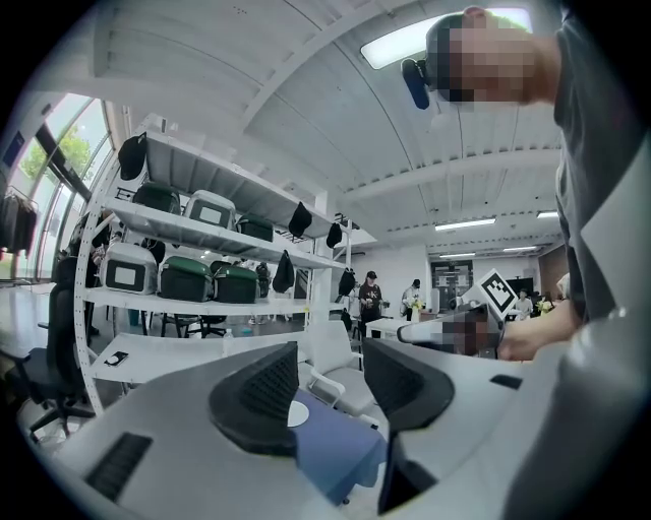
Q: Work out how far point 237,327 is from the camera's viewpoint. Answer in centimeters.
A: About 253.3 cm
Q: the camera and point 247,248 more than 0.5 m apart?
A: Yes
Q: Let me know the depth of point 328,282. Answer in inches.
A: About 82.0 in
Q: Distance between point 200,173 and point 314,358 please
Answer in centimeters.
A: About 157.2 cm
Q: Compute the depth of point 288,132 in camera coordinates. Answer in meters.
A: About 1.459 m
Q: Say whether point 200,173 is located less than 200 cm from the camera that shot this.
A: Yes
